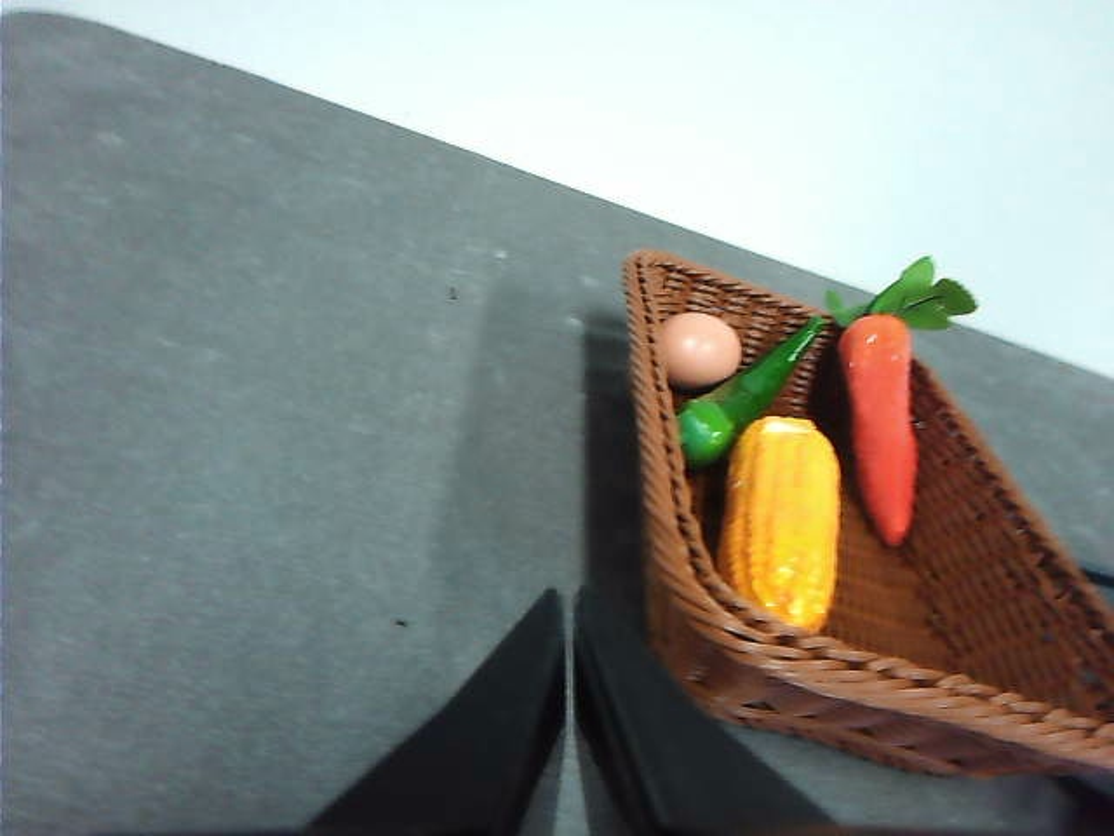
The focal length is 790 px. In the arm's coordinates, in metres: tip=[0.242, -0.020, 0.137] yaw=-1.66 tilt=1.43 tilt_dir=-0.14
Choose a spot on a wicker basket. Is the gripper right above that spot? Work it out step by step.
Wicker basket: pixel (872, 688)
Spot straight below the gripper: below the image
Gap right in the image ≈ 0.111 m
Gap up in the image ≈ 0.068 m
Image right, in the arm's axes = (cos(yaw), sin(yaw)) = (cos(-1.66), sin(-1.66)) = (-0.089, -0.996)
Image up, in the arm's axes = (-sin(yaw), cos(yaw)) = (0.996, -0.089)
Move = gap right × image right + gap up × image up = 0.111 × (-0.089, -0.996) + 0.068 × (0.996, -0.089) = (0.058, -0.117) m
Target = tip + move = (0.242, -0.020) + (0.058, -0.117) = (0.300, -0.137) m
Distance to move = √(0.058² + (-0.117)²) = 0.131 m
Lined up (within 0.02 m)? 0.131 ≥ 0.02, so no
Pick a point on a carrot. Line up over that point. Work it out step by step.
Carrot: pixel (879, 425)
Spot straight below the gripper: below the image
Gap right in the image ≈ 0.196 m
Gap up in the image ≈ 0.275 m
Image right, in the arm's axes = (cos(yaw), sin(yaw)) = (cos(-1.66), sin(-1.66)) = (-0.089, -0.996)
Image up, in the arm's axes = (-sin(yaw), cos(yaw)) = (0.996, -0.089)
Move = gap right × image right + gap up × image up = 0.196 × (-0.089, -0.996) + 0.275 × (0.996, -0.089) = (0.256, -0.220) m
Target = tip + move = (0.242, -0.020) + (0.256, -0.220) = (0.498, -0.240) m
Distance to move = √(0.256² + (-0.220)²) = 0.338 m
Lined up to begin with (within 0.02 m)? 0.338 ≥ 0.02, so no
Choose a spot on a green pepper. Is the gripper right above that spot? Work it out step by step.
Green pepper: pixel (740, 401)
Spot straight below the gripper: below the image
Gap right in the image ≈ 0.115 m
Gap up in the image ≈ 0.262 m
Image right, in the arm's axes = (cos(yaw), sin(yaw)) = (cos(-1.66), sin(-1.66)) = (-0.089, -0.996)
Image up, in the arm's axes = (-sin(yaw), cos(yaw)) = (0.996, -0.089)
Move = gap right × image right + gap up × image up = 0.115 × (-0.089, -0.996) + 0.262 × (0.996, -0.089) = (0.251, -0.138) m
Target = tip + move = (0.242, -0.020) + (0.251, -0.138) = (0.493, -0.158) m
Distance to move = √(0.251² + (-0.138)²) = 0.286 m
Lined up (within 0.02 m)? 0.286 ≥ 0.02, so no
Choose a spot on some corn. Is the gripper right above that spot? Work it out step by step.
Corn: pixel (782, 518)
Spot straight below the gripper: below the image
Gap right in the image ≈ 0.106 m
Gap up in the image ≈ 0.150 m
Image right, in the arm's axes = (cos(yaw), sin(yaw)) = (cos(-1.66), sin(-1.66)) = (-0.089, -0.996)
Image up, in the arm's axes = (-sin(yaw), cos(yaw)) = (0.996, -0.089)
Move = gap right × image right + gap up × image up = 0.106 × (-0.089, -0.996) + 0.150 × (0.996, -0.089) = (0.140, -0.119) m
Target = tip + move = (0.242, -0.020) + (0.140, -0.119) = (0.382, -0.139) m
Distance to move = √(0.140² + (-0.119)²) = 0.184 m
Lined up (within 0.02 m)? 0.184 ≥ 0.02, so no
